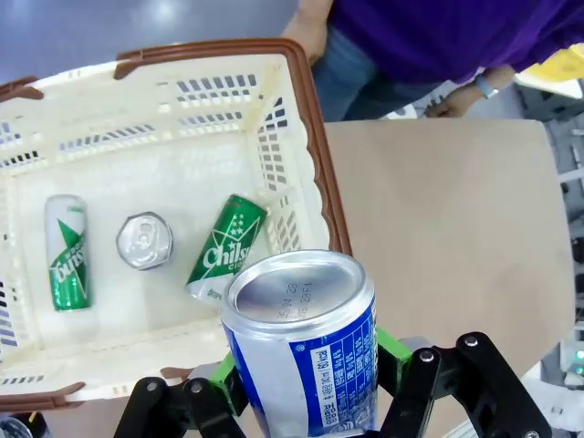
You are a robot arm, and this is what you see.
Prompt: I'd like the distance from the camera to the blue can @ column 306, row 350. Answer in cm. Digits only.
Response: 8.6

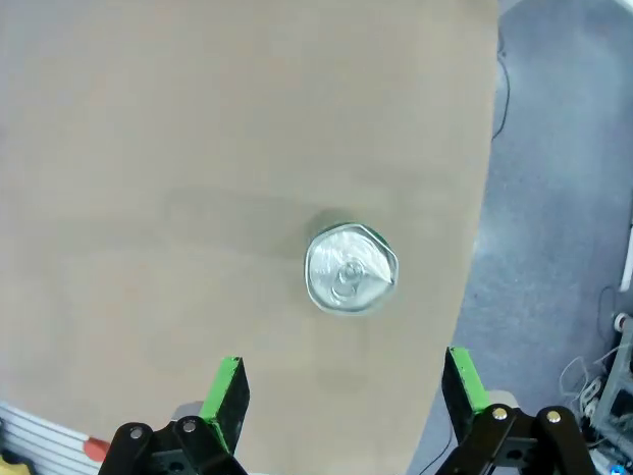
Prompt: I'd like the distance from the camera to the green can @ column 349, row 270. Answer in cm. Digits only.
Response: 20.0

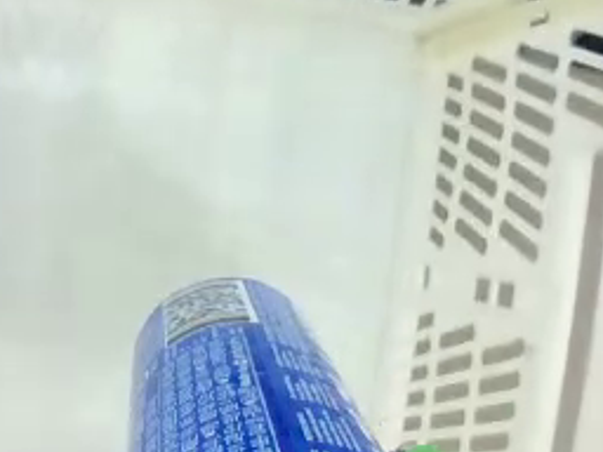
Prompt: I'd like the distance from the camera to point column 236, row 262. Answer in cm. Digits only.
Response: 38.8

